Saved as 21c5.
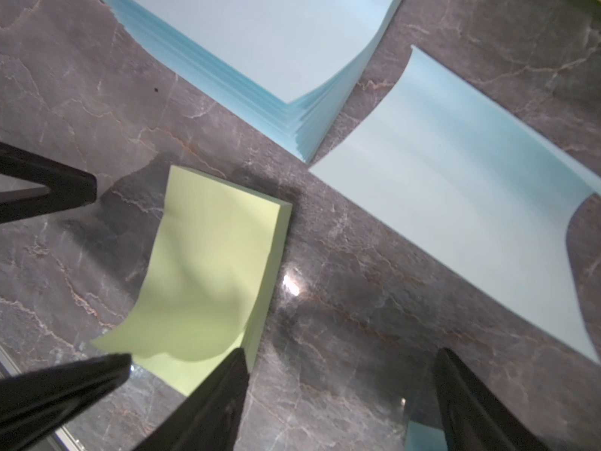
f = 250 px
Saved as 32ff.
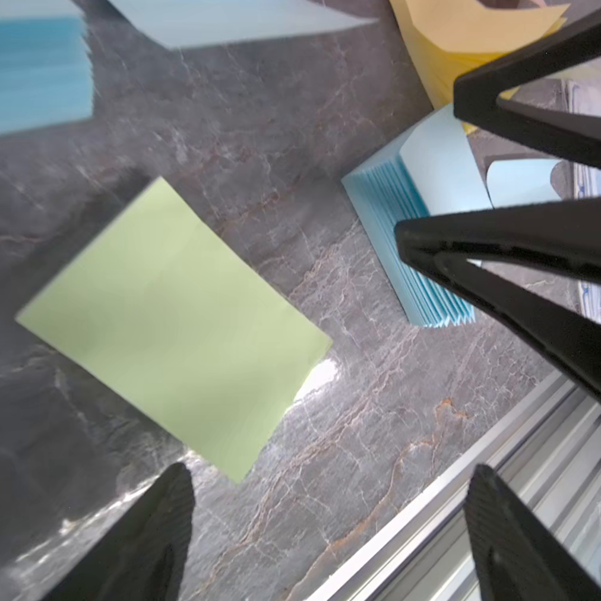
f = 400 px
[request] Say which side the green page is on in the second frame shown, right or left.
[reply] left
